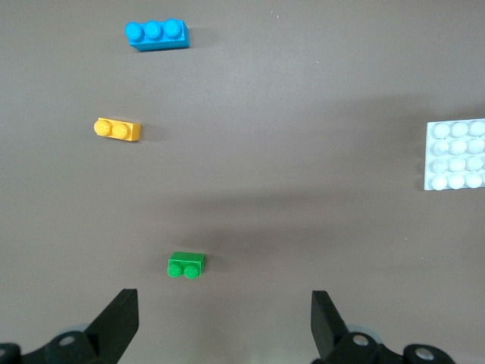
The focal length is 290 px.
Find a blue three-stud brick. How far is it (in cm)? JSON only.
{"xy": [157, 34], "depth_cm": 46.9}
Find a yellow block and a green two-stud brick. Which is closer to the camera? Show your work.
Yellow block: at (118, 129), depth ≈ 50.1 cm
Green two-stud brick: at (186, 265), depth ≈ 55.5 cm
Compare the depths: 50.1 < 55.5
Answer: yellow block
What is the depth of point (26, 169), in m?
0.565
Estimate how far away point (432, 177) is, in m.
0.545
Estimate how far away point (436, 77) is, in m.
0.520
